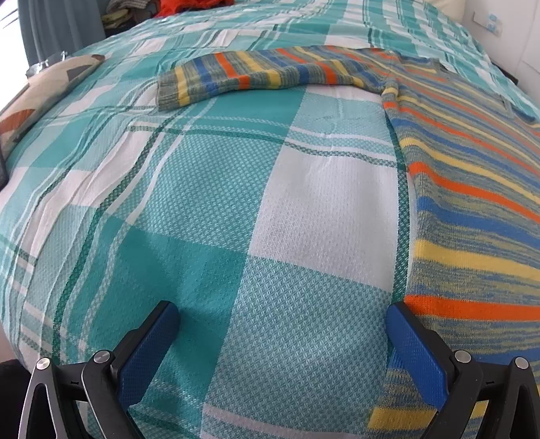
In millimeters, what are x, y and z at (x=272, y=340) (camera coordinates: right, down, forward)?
(1, 47, 88)

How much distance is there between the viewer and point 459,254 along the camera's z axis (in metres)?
0.100

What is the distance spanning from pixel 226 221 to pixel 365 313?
76 mm

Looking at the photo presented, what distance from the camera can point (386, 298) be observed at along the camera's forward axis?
9.3cm

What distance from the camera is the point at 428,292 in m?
0.091

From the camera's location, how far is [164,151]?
151mm

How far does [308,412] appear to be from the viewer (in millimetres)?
73

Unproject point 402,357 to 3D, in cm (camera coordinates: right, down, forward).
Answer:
(5.0, 5.2, 7.2)

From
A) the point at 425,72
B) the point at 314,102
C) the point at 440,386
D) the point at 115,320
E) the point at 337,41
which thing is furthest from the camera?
the point at 337,41

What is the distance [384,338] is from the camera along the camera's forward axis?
85 mm

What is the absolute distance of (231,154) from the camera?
0.144 metres

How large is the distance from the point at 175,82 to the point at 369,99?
18.9 centimetres

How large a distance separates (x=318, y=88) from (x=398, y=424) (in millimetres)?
251

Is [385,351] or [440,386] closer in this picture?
[440,386]

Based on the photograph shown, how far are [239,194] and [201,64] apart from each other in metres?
0.201

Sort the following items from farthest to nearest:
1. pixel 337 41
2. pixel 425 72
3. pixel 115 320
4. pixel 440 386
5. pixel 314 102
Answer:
pixel 337 41 → pixel 425 72 → pixel 314 102 → pixel 115 320 → pixel 440 386

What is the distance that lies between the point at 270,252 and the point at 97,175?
13.5cm

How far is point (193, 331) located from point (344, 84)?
0.783ft

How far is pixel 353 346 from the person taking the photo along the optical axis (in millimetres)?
84

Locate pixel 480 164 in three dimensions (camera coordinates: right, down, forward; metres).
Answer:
(0.168, -0.048, 0.139)

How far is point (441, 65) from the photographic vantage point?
273mm

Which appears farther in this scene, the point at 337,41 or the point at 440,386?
the point at 337,41
